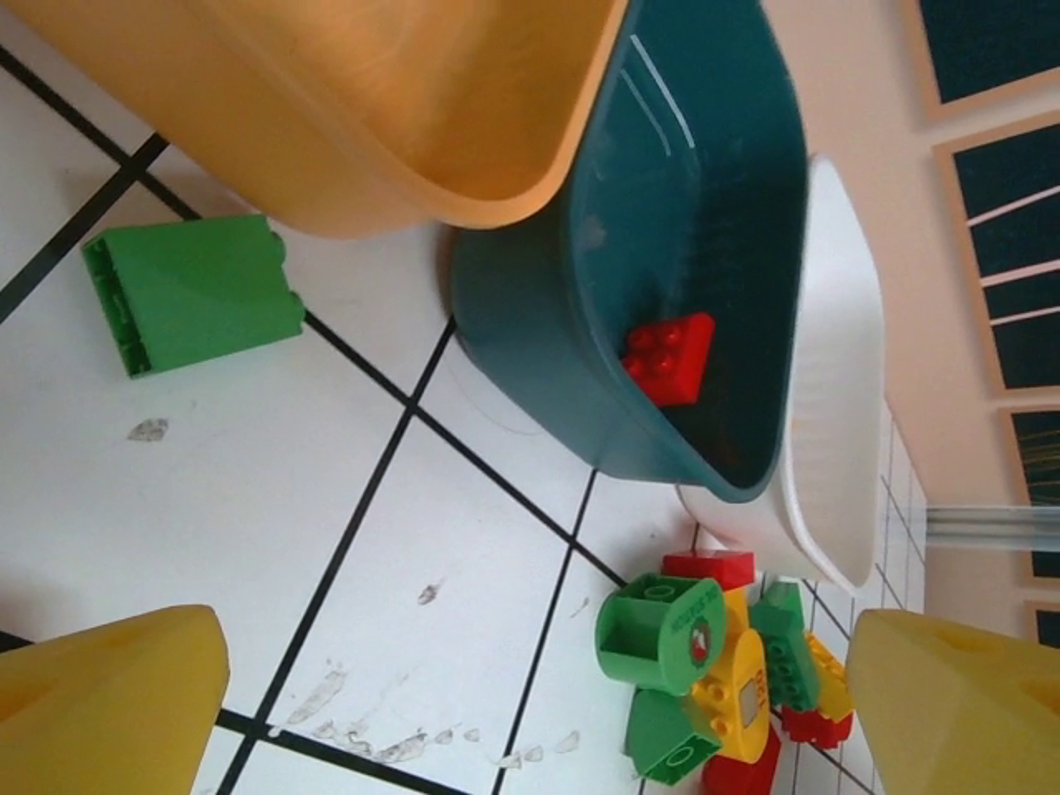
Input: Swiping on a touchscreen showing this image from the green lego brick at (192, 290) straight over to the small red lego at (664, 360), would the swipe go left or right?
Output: right
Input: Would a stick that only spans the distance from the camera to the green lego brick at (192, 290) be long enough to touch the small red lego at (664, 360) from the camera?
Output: no
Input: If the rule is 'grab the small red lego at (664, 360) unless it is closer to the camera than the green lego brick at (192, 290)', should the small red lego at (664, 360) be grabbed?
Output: yes
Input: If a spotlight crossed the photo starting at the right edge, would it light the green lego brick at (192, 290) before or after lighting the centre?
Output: after
